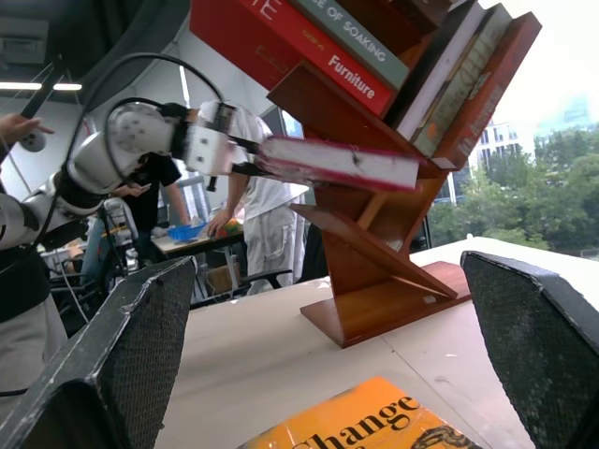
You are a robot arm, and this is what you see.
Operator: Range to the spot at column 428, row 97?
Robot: around 42.6 centimetres
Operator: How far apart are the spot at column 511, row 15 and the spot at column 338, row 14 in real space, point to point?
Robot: around 22.9 centimetres
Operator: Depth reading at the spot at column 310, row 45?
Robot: around 37.9 centimetres
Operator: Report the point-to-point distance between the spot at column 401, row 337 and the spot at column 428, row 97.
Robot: around 27.9 centimetres
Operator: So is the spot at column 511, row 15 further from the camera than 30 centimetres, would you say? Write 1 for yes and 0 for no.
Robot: 1
